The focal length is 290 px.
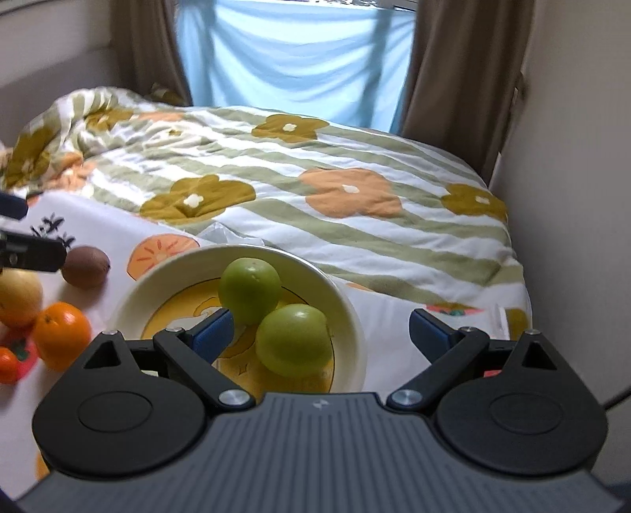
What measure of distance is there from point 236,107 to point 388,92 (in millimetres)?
755

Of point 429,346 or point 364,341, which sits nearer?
point 429,346

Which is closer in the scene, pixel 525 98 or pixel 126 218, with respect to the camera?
pixel 126 218

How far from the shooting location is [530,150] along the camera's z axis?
0.858m

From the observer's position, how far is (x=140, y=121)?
1.007 m

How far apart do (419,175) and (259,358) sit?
2.851 ft

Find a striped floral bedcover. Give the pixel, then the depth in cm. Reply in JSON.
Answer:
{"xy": [315, 189], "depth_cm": 77.3}

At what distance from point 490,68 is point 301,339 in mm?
1347

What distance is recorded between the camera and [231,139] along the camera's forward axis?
1014 mm

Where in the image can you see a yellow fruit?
(17,296)

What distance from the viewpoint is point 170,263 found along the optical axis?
0.800 feet

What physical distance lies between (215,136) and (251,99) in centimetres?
60.8

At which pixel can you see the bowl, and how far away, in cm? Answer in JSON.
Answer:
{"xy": [352, 317], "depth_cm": 22.5}

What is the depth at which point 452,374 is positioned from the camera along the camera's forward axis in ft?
0.213

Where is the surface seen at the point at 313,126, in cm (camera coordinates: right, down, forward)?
(-2.2, -45.9, 109.2)

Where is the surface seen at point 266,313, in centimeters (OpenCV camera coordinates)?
(-4.2, 5.5, 22.7)

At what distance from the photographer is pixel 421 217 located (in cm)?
74.0

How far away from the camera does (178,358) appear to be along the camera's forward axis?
0.072 metres

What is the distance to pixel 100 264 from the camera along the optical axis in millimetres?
240
